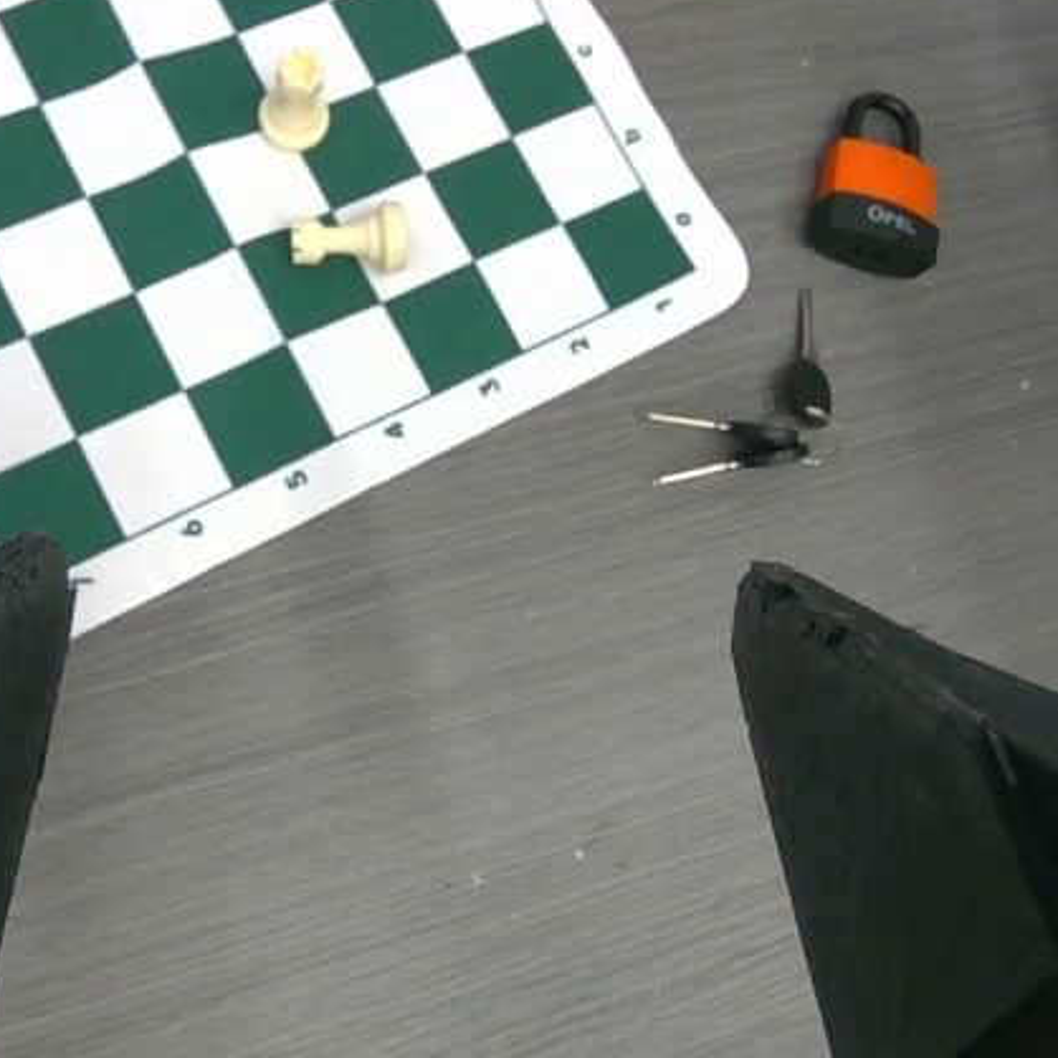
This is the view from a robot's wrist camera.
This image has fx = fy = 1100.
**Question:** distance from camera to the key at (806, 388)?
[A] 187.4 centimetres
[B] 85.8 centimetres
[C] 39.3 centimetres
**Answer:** C

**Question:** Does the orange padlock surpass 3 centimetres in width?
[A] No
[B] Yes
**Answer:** B

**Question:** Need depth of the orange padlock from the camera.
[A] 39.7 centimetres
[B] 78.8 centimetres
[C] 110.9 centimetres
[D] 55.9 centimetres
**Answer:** A

